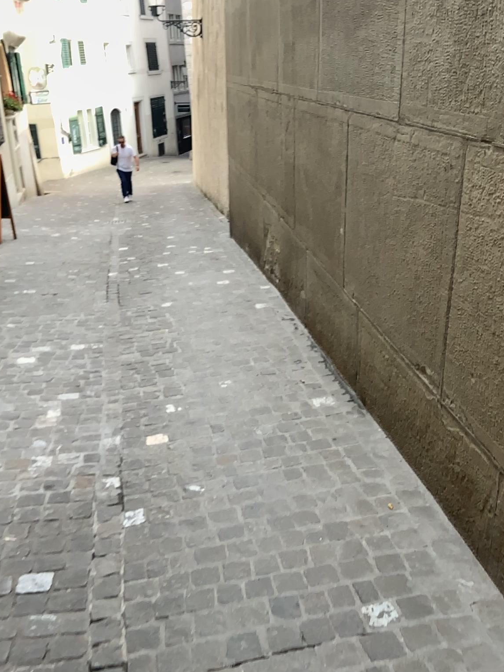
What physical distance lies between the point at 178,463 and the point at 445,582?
4.27 ft

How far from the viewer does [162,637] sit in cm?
206

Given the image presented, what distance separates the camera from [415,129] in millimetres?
2514

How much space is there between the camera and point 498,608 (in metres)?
2.05

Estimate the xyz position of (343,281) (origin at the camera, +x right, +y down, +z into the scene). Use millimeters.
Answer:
(467, -279, 3611)

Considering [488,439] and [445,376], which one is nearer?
[488,439]

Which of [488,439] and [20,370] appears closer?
[488,439]

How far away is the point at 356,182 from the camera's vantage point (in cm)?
328

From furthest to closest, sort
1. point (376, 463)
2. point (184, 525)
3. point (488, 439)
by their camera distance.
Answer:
point (376, 463), point (184, 525), point (488, 439)

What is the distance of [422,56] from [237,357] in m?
2.29

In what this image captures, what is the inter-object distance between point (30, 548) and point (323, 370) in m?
1.97

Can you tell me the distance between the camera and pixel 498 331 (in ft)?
6.52

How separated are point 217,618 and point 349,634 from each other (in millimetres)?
395

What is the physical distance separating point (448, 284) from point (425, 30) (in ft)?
2.81

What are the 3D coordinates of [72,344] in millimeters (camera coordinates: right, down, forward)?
(-1181, 54, 4683)

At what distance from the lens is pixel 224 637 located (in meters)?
2.03

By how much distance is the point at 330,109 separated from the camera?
11.9 ft

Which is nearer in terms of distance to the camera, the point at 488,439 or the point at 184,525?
the point at 488,439

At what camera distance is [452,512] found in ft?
8.09

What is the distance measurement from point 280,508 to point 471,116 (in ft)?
4.95

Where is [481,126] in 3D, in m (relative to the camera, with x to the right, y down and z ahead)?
(0.66, -0.60, 2.02)

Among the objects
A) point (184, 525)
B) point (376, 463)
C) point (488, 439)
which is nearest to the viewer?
point (488, 439)

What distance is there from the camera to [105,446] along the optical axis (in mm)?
3276
